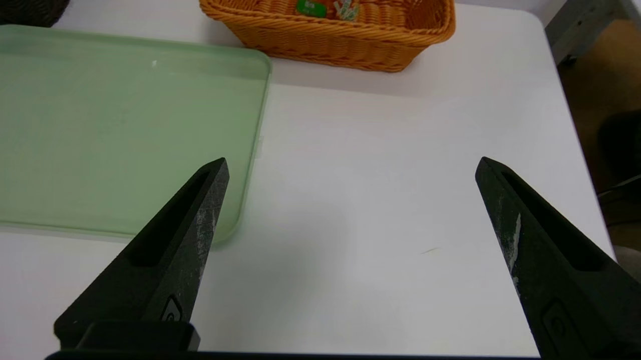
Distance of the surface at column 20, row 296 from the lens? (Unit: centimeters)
~29.9 cm

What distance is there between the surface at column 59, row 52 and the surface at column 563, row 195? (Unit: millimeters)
~659 mm

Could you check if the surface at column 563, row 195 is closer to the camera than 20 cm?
No

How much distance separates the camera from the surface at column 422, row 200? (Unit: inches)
~14.4 in

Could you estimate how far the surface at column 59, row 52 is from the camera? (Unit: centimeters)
~42.6 cm

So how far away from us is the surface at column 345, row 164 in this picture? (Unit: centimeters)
~38.0 cm

